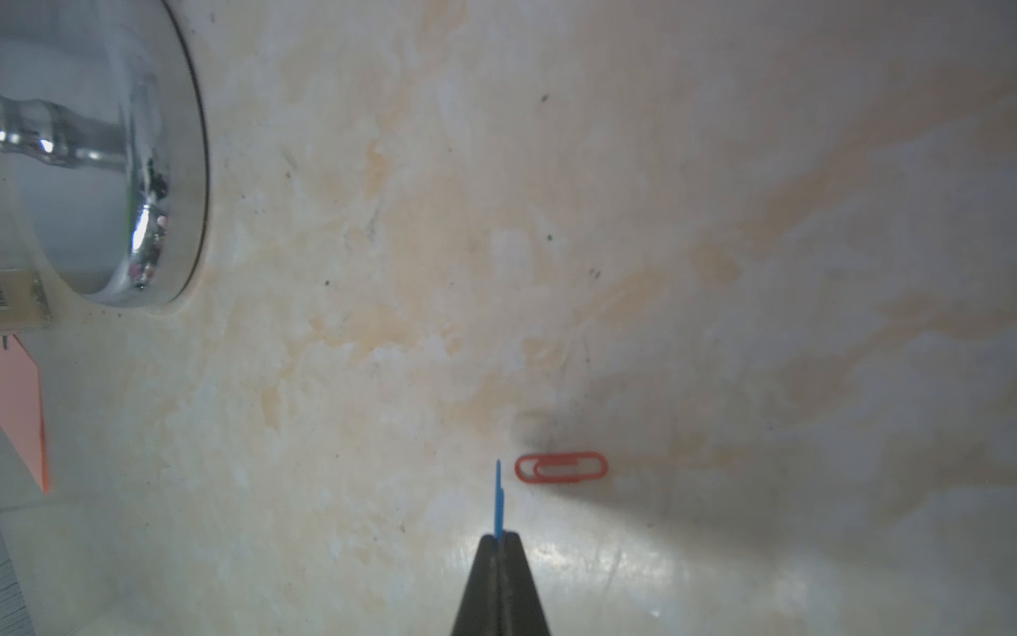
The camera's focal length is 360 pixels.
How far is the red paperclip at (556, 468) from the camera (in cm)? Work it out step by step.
Physical size ≈ 2.8 cm
Endpoints: (514, 470), (608, 466)
Apparent size = sqrt((608 - 514)^2 + (470 - 466)^2) = 94 px
Depth = focal length * physical size / apparent size = 360 * 2.8 / 94 = 10.7 cm
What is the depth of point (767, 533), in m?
0.083
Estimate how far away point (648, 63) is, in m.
0.079
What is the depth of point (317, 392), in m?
0.148
